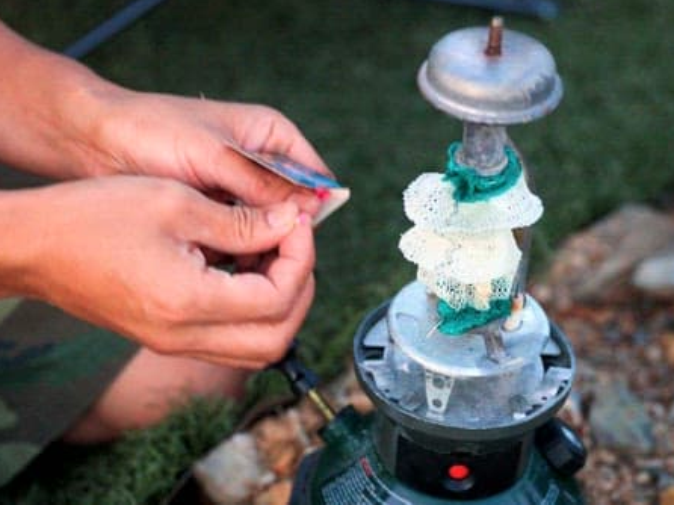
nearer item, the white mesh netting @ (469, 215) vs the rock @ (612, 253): the white mesh netting
